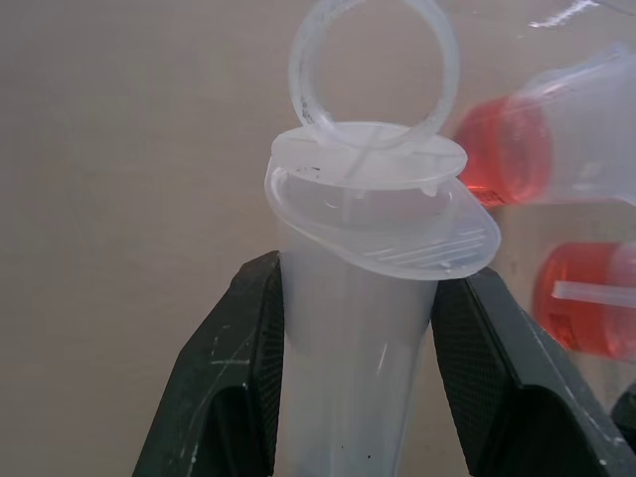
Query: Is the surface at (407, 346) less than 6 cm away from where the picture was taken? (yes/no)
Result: no
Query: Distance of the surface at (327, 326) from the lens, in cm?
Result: Depth: 8.6 cm.
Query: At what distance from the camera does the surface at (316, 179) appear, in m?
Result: Roughly 0.076 m.
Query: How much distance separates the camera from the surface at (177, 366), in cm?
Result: Estimated at 6.3 cm.
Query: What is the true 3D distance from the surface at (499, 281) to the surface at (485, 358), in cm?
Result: ~1.8 cm
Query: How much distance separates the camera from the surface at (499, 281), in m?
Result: Somewhere near 0.076 m.
